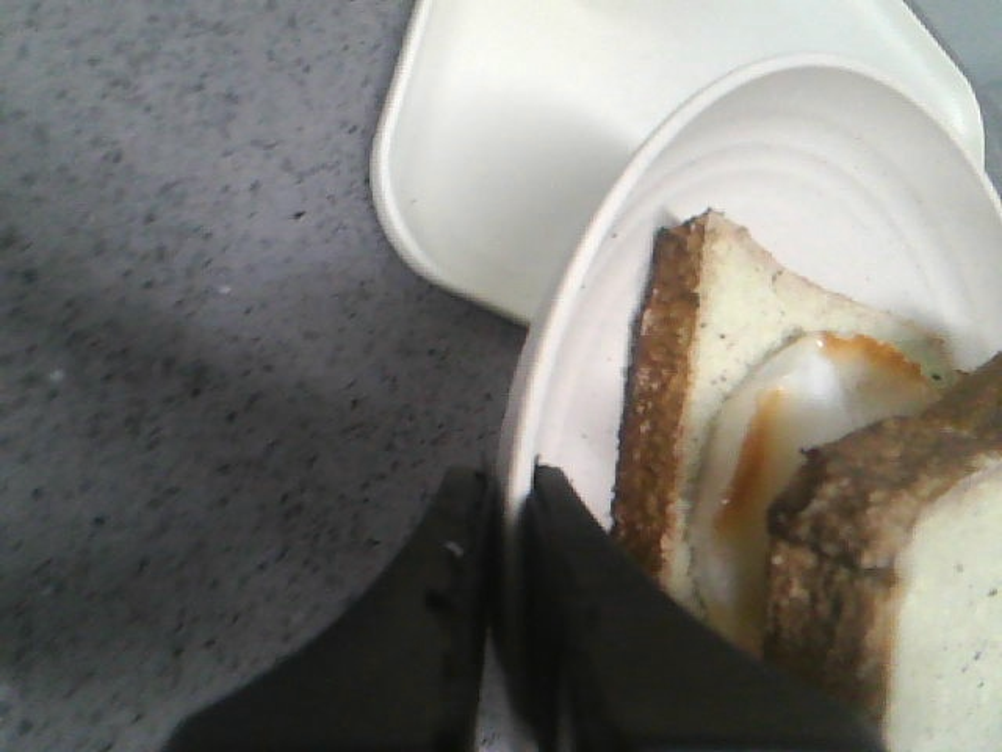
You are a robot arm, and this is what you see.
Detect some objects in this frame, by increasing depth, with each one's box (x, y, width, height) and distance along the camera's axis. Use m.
bread slice: [764, 356, 238, 396], 0.132 m
bread slice: [612, 212, 337, 402], 0.159 m

